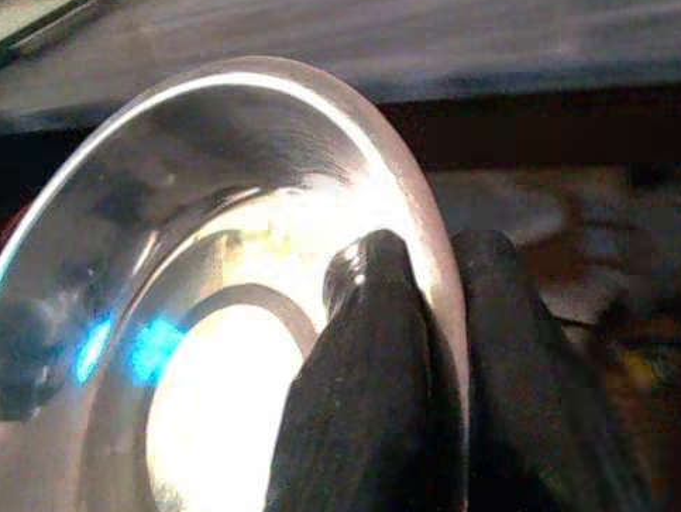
depth of the surface at [292, 216]
[1] 21.9 centimeters [2] 14.4 centimeters
Answer: [2]
what is distance of the surface at [260, 380] to the camera
[1] 29.9 centimeters [2] 6.5 centimeters [3] 3.1 centimeters [4] 14.0 centimeters
Answer: [4]
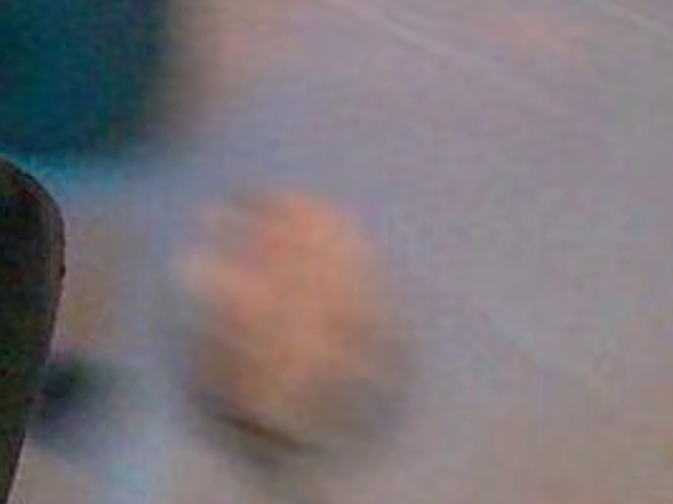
depth of the surface at [394, 117]
[1] 50.2 centimeters [2] 31.9 centimeters
Answer: [2]
what is distance of the surface at [313, 497] to the camera
[1] 10.6 centimeters [2] 19.2 centimeters
Answer: [2]
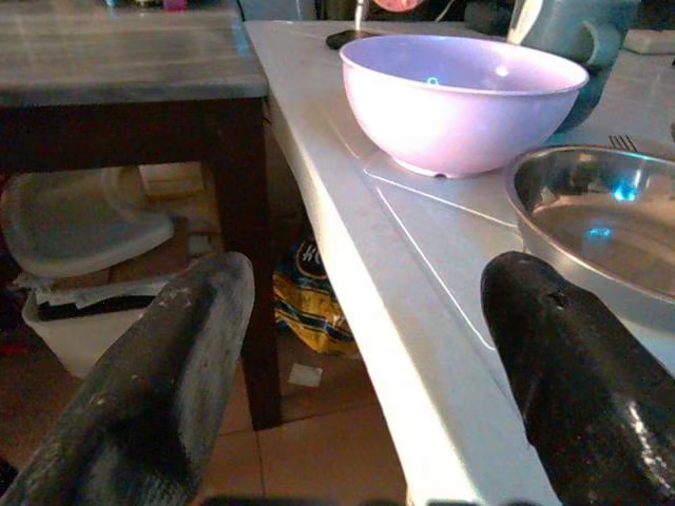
depth of the surface at [265, 333]
[1] 67.7 centimeters [2] 527.0 centimeters [3] 134.2 centimeters [4] 265.9 centimeters
Answer: [1]
what is distance of the surface at [372, 284] to the camera
[1] 9.1 centimeters [2] 19.2 centimeters
Answer: [2]
